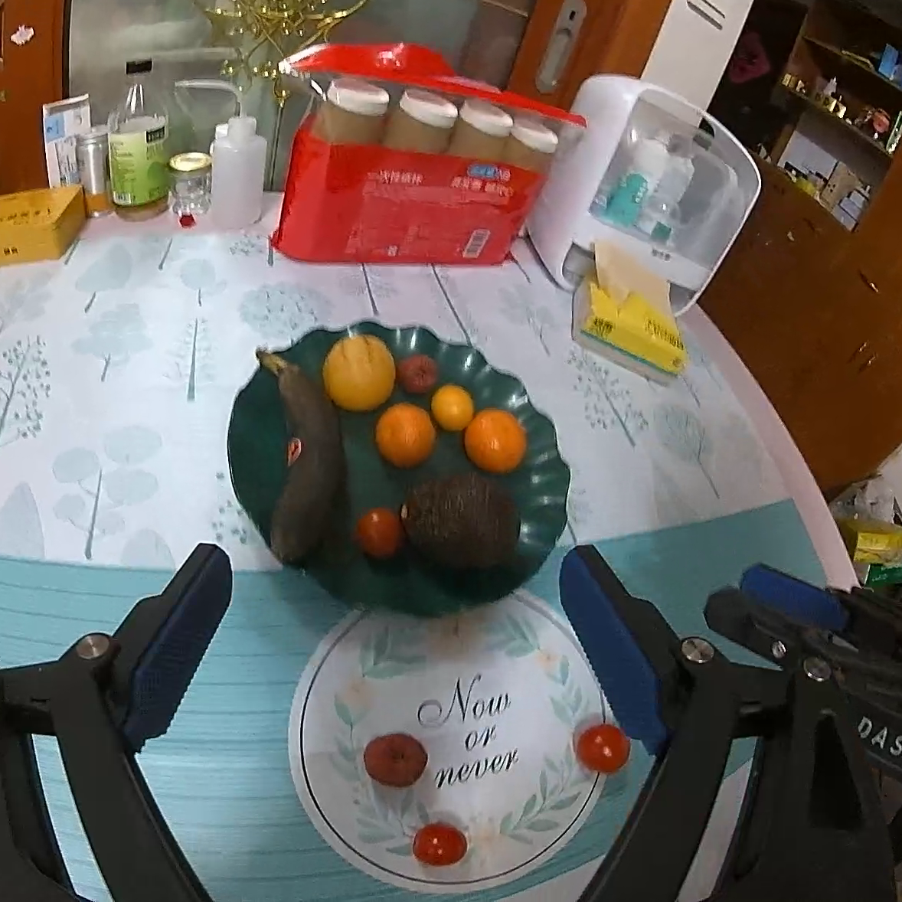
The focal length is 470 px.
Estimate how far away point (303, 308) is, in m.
0.425
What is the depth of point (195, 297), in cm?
40.4
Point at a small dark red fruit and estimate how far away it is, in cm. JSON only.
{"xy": [418, 372], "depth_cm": 36.2}
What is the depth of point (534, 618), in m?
0.283
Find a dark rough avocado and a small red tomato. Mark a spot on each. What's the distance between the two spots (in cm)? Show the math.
Dark rough avocado: at (462, 520), depth ≈ 25.4 cm
Small red tomato: at (380, 531), depth ≈ 27.2 cm
Difference across the image ≈ 4.7 cm
Depth difference = 27.2 - 25.4 = 1.8 cm
Total distance = sqrt(difference across the image^2 + depth difference^2) = sqrt(4.7^2 + 1.8^2) = 5.0 cm
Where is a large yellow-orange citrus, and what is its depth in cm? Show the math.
Pixel: (359, 372)
Edge pixels: (359, 334), (359, 411)
Size in the image = 411 - 334 = 77 px
True size ≈ 5.4 cm
Depth = focal length * true size / size in the image = 470 * 5.4 / 77 = 33.0 cm
